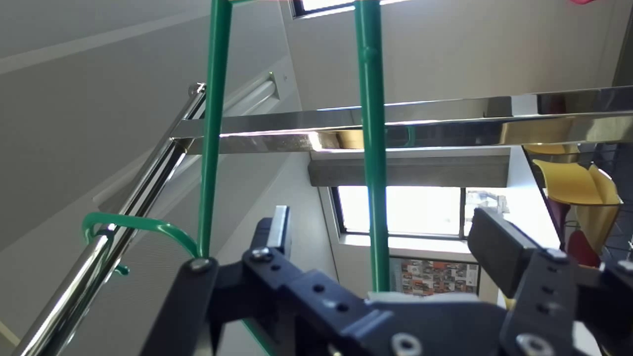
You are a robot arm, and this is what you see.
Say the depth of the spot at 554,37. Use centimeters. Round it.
276 cm

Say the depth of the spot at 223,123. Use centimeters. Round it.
30 cm

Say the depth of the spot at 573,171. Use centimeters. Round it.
209 cm

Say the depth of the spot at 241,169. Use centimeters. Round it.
208 cm

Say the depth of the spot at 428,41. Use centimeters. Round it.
305 cm

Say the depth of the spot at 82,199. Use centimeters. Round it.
111 cm

